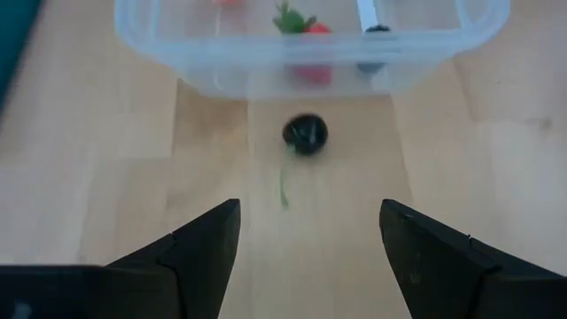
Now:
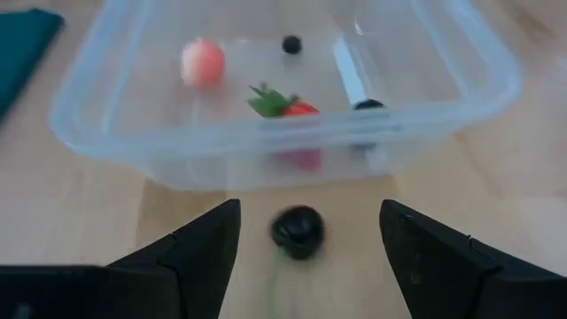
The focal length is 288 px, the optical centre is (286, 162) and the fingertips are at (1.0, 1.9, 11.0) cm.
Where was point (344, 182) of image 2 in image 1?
[348, 98]
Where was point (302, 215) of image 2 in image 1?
[311, 122]
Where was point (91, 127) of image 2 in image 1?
[142, 30]
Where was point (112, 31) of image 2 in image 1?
out of view
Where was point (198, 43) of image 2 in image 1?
out of view
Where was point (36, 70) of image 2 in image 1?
out of view
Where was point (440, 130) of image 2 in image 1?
[434, 55]
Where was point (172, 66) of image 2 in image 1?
out of view
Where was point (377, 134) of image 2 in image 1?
[383, 55]
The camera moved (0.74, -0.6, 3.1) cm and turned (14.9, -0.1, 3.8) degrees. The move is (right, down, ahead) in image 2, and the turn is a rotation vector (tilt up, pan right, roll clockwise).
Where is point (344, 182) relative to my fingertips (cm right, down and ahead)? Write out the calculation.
Same point in image 1: (348, 98)
Lens distortion: small
Without the rotation = (348, 98) rotated by (-14.9, 0.1, -3.8) degrees = (345, 170)
Shift in y = 170 - 182 = -12 px
Pixels from centre = 170 - 162 = 8 px
Depth = (focal length * move down - pixels from centre * move ahead) / shift = (288 * (-0.6) - 8 * 3.1) / (-12) = (-172.8 - 24.8) / (-12) = -197.6 / (-12) = 16.5 cm
Right of the camera = (x - centre x) * depth / focal length = (344 - 286) * 16.5 / 288 = 3.3 cm
Down from the camera = (y - centre y) * depth / focal length = (182 - 162) * 16.5 / 288 = 1.1 cm
Offset = (right, down, depth) - fingertips = (3.3, 1.1, 16.5) - (1.0, 1.9, 11.0) = (2.3, -0.8, 5.5) cm
Between the fingers? no
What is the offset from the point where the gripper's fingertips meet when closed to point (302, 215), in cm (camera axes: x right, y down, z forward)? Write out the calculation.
Same point in image 1: (311, 122)
Lens distortion: small
Without the rotation = (311, 122) rotated by (-14.9, 0.1, -3.8) degrees = (311, 196)
Shift in y = 196 - 215 = -19 px
Pixels from centre = 196 - 162 = 34 px
Depth = (focal length * move down - pixels from centre * move ahead) / shift = (288 * (-0.6) - 34 * 3.1) / (-19) = (-172.8 - 105.4) / (-19) = -278.2 / (-19) = 14.6 cm
Right of the camera = (x - centre x) * depth / focal length = (302 - 286) * 14.6 / 288 = 0.8 cm
Down from the camera = (y - centre y) * depth / focal length = (215 - 162) * 14.6 / 288 = 2.7 cm
Offset = (right, down, depth) - fingertips = (0.8, 2.7, 14.6) - (1.0, 1.9, 11.0) = (-0.2, 0.8, 3.6) cm
Between the fingers? no
